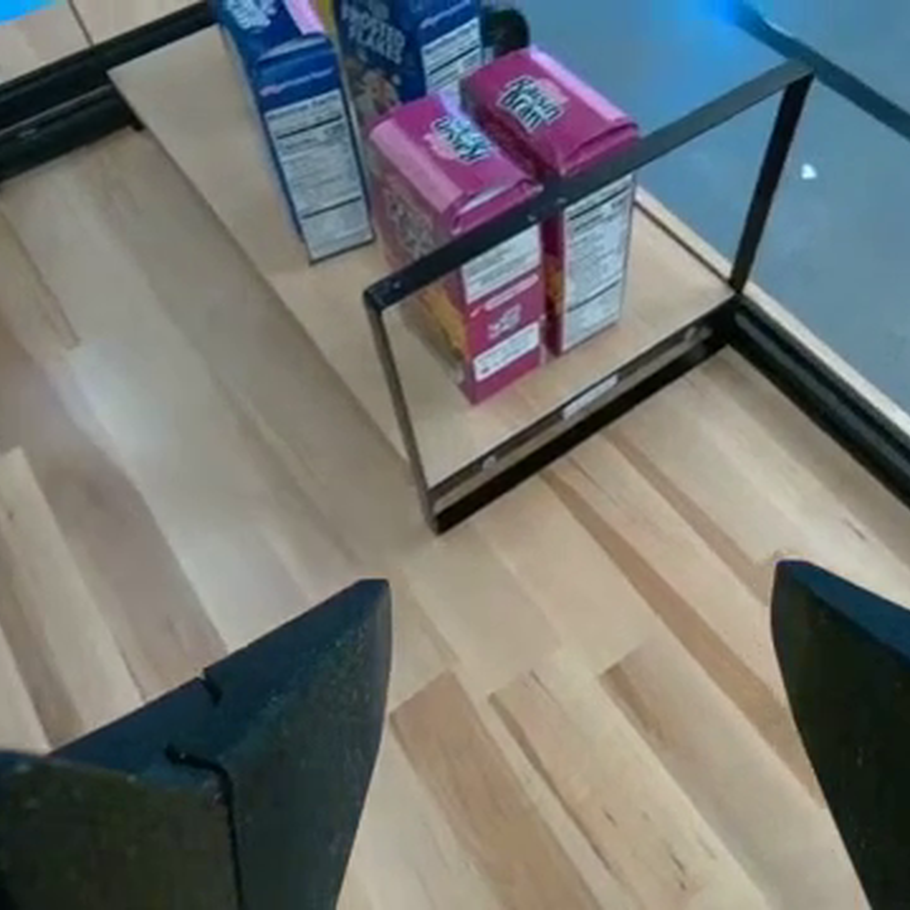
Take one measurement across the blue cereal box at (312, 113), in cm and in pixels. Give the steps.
Actual size ≈ 4.1 cm
Opposite edges: (262, 132), (345, 101)
Size in the image = √((345 - 262)² + (132 - 101)²) = 89 px
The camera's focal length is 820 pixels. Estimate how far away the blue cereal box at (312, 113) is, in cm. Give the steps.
Depth = focal length · actual size / size in the image = 820 · 4.1 / 89 = 37.8 cm
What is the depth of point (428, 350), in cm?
41.9
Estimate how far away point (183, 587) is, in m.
0.41
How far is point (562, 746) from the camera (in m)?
0.37
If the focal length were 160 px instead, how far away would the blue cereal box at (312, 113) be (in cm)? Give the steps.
Depth = focal length · actual size / size in the image = 160 · 4.1 / 89 = 7.4 cm
